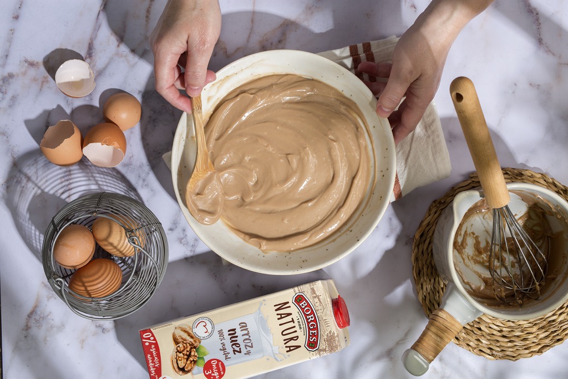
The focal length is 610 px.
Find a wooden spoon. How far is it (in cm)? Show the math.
Position in the image: (203, 176)
Opposite edges: (196, 96), (208, 224)
Size in the image = sqrt((208 - 196)**2 + (224 - 96)**2) = 129 px
Actual size ~ 13.7 cm
Distance = focal length * actual size / size in the image = 610 * 13.7 / 129 = 64.8 cm
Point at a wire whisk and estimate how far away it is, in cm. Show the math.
Position in the image: (506, 232)
Opposite edges: (460, 76), (521, 303)
Size in the image = sqrt((521 - 460)**2 + (303 - 76)**2) = 235 px
Actual size ~ 24.9 cm
Distance = focal length * actual size / size in the image = 610 * 24.9 / 235 = 64.6 cm
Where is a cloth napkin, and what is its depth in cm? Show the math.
Position in the image: (420, 143)
Opposite edges: (342, 47), (440, 180)
Size in the image = sqrt((440 - 342)**2 + (180 - 47)**2) = 165 px
Actual size ~ 19.0 cm
Distance = focal length * actual size / size in the image = 610 * 19.0 / 165 = 70.2 cm
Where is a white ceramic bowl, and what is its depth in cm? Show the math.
Position in the image: (374, 143)
Opposite edges: (282, 50), (299, 271)
Size in the image = sqrt((299 - 282)**2 + (271 - 50)**2) = 222 px
Actual size ~ 24.1 cm
Distance = focal length * actual size / size in the image = 610 * 24.1 / 222 = 66.2 cm
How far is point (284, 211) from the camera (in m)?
0.668
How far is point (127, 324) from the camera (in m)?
0.722
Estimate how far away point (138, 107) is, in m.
0.707
